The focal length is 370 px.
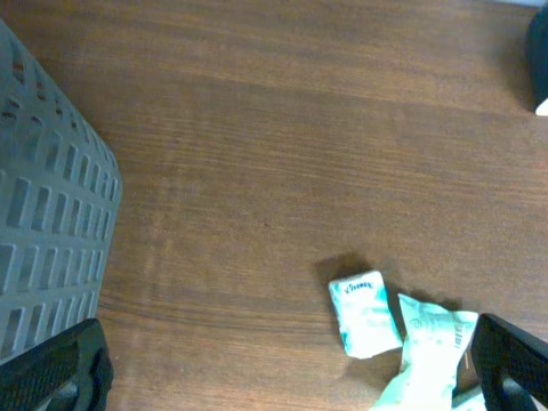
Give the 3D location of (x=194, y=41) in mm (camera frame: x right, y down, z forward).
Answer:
(-93, -193, 440)

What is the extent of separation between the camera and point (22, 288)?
23.7 cm

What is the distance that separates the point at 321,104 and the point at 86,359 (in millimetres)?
379

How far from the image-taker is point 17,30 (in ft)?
1.466

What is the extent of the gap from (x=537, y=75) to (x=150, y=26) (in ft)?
1.498

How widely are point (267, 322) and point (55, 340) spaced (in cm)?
31.4

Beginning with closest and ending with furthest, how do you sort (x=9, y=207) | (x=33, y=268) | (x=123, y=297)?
(x=9, y=207) < (x=33, y=268) < (x=123, y=297)

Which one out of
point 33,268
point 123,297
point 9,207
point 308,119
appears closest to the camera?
point 9,207

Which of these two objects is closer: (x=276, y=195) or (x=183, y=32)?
(x=276, y=195)

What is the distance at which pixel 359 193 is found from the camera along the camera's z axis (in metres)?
0.405

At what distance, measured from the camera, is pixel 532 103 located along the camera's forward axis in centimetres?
42.0

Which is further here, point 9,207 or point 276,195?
point 276,195

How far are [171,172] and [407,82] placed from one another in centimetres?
28.9

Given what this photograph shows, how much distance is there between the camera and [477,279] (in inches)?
15.17

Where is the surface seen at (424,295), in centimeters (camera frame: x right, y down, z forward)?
(15.9, 9.5, 38.4)

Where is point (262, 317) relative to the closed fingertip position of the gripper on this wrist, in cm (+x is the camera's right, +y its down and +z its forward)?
(-1.6, 8.2, 28.7)

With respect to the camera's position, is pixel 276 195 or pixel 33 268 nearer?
pixel 33 268

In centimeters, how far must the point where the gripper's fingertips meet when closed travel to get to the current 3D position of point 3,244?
19.3

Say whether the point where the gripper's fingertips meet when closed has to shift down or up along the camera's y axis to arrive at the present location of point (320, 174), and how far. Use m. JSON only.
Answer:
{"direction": "up", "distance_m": 0.069}

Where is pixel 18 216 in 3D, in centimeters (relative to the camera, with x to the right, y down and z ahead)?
(-14.8, 0.6, 22.1)

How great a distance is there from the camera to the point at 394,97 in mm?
424

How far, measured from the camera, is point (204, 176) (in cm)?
41.1

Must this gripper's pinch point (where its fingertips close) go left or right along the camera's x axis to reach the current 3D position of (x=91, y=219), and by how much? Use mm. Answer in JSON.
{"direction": "left", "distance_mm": 164}

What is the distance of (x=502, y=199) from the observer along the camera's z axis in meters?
0.400

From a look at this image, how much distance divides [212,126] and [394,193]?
216mm

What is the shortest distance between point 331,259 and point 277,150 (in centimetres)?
13.4

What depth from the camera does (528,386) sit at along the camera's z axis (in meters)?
0.068
